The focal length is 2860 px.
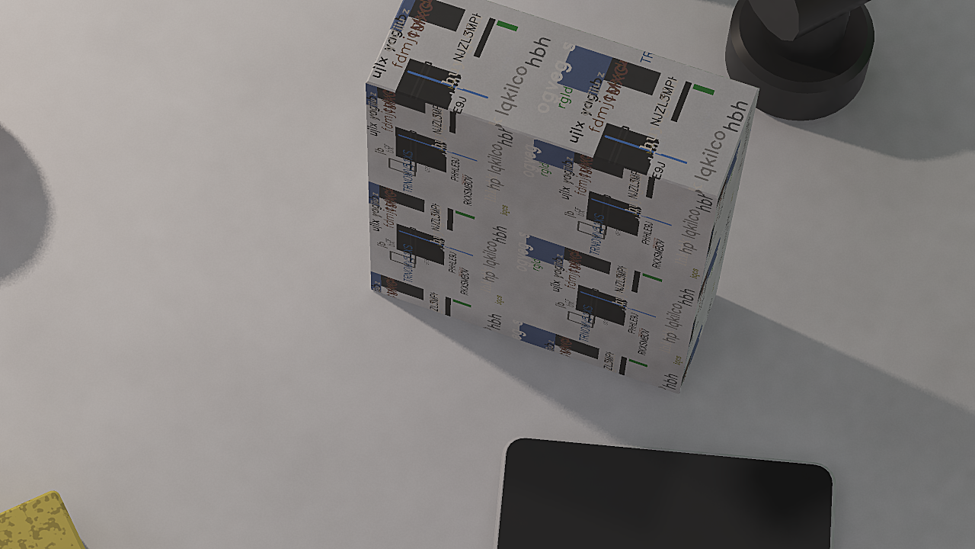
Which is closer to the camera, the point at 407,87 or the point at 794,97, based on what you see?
the point at 407,87

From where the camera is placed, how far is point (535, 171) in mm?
1242

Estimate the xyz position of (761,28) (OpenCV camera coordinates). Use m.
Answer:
(0.138, -0.123, 1.437)

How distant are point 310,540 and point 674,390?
0.624 feet

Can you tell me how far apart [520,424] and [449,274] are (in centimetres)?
8.1

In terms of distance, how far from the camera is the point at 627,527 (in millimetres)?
1342

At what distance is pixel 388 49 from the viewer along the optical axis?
48.64 inches

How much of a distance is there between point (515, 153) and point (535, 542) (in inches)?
8.06

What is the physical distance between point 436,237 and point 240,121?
165mm

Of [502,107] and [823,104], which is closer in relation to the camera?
[502,107]

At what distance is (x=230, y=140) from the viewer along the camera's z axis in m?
1.441

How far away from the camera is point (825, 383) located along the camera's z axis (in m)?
1.387

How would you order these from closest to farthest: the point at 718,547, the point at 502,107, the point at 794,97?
1. the point at 502,107
2. the point at 718,547
3. the point at 794,97

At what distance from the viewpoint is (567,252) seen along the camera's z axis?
51.05 inches

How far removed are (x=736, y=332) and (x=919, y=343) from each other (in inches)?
3.52

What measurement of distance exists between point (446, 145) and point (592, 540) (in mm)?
212

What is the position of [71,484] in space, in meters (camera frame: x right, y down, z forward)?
(-0.197, 0.099, 1.354)

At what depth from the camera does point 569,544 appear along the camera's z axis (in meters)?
1.337

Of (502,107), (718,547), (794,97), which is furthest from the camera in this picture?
(794,97)

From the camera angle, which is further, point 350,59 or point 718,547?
point 350,59

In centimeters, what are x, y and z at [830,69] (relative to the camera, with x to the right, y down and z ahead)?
(17.1, -10.2, 142.7)

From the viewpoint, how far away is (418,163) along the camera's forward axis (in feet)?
4.180

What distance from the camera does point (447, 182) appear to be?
1.280 metres
